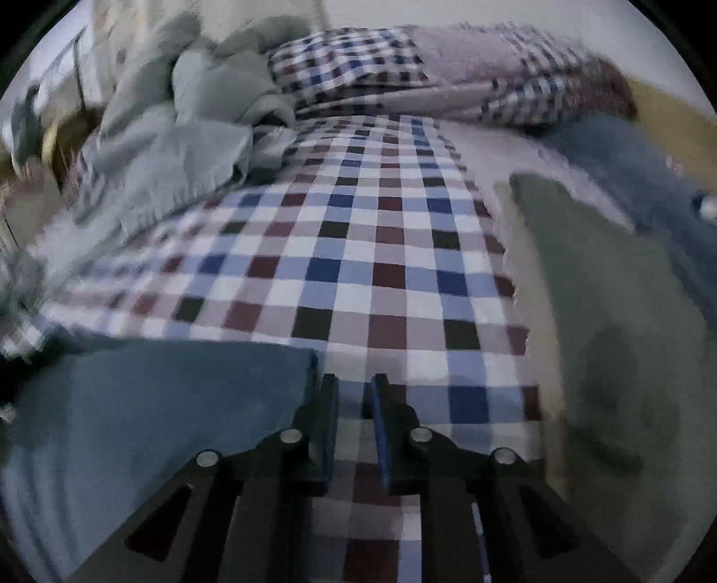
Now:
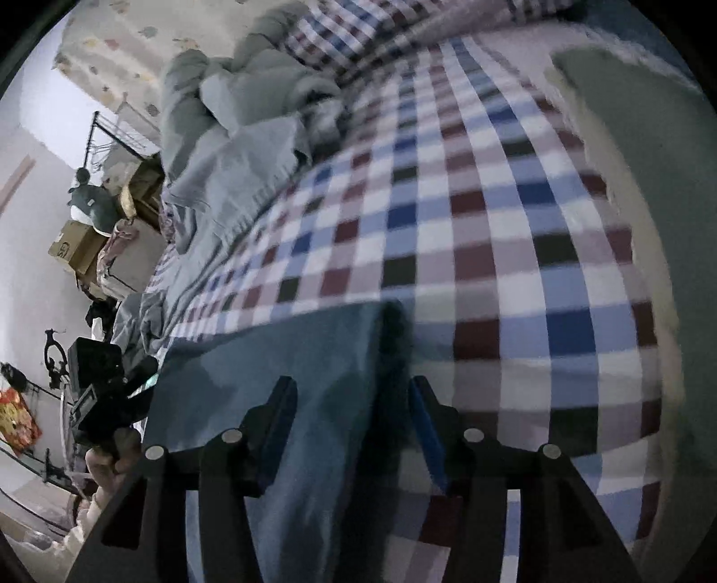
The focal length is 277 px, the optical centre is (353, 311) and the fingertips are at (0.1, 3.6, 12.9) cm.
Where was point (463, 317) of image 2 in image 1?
[371, 380]
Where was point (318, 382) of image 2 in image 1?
[227, 418]
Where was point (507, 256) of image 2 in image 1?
[418, 332]
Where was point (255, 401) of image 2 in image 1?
[154, 419]
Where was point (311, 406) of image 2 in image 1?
[226, 439]
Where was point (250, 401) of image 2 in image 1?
[147, 418]
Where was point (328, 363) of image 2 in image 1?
[243, 400]
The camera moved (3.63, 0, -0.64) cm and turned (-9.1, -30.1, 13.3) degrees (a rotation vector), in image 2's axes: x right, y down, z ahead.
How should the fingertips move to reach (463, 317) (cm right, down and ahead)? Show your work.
Match in image 1: (371, 380)
Lens distortion: small
Corrected for the turn = (371, 380) rotated by (9.1, 30.1, -13.3) degrees = (549, 317)
Disparity in x = 549 - 463 = 86 px
Pixels from centre = 549 - 353 = 196 px
Depth = (focal length · move right - pixels from centre · move ahead) / disparity = (277 · 3.63 - 196 · (-0.64)) / 86 = (1005.51 - (-125.44)) / 86 = 1130.95 / 86 = 13.2 cm
Right of the camera ≈ 5.6 cm
Down from the camera ≈ 0.3 cm
From the fingertips = (right, down, depth) - fingertips = (5.6, 0.3, 13.2) - (0.1, 3.6, 12.9) = (5.5, -3.3, 0.3) cm
If I closed now, would that point be between the fingertips? no
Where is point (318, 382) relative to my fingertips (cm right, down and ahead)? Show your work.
Match in image 1: (227, 418)
Lens distortion: too large to triangulate
Depth by eye ≈ 14.6 cm
Right of the camera ≈ -1.9 cm
Down from the camera ≈ 3.9 cm
From the fingertips = (right, down, depth) - fingertips = (-1.9, 3.9, 14.6) - (0.1, 3.6, 12.9) = (-2.0, 0.3, 1.7) cm
If I closed now, would that point be between the fingertips? no
